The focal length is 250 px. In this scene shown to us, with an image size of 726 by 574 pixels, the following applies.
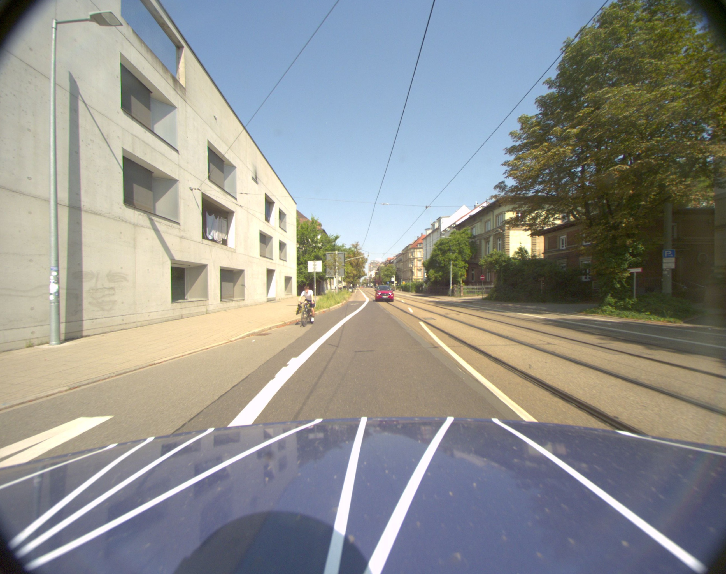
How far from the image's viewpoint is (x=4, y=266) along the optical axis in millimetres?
5941

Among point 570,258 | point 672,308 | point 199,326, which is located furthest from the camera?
point 570,258

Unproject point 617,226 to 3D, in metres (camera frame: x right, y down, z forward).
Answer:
(13.55, -3.40, 13.65)

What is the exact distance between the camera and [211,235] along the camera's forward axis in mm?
15010

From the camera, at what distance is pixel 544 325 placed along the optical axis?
9.91 m

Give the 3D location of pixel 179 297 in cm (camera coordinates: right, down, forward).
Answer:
(-909, 38, 1251)

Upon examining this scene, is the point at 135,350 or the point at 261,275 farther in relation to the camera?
the point at 261,275

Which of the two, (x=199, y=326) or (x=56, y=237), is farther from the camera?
(x=199, y=326)

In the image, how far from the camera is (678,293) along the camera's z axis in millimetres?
19197

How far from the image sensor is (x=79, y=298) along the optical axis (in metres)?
7.52

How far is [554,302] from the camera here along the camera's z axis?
68.4 feet

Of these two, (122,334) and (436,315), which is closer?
(122,334)

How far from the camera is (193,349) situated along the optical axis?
741cm

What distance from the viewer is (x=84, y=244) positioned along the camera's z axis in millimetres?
7666

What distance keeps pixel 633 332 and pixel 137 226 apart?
1794cm

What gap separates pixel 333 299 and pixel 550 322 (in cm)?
1584

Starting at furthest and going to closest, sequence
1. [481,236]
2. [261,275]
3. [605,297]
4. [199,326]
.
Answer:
[481,236], [261,275], [605,297], [199,326]

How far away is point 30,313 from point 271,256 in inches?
710

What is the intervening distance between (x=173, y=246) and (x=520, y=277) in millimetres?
25645

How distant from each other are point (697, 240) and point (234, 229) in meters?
35.4

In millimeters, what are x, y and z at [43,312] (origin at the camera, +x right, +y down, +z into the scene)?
(-8377, 592, 6652)

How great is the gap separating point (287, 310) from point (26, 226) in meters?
11.7

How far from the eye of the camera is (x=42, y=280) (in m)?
6.64
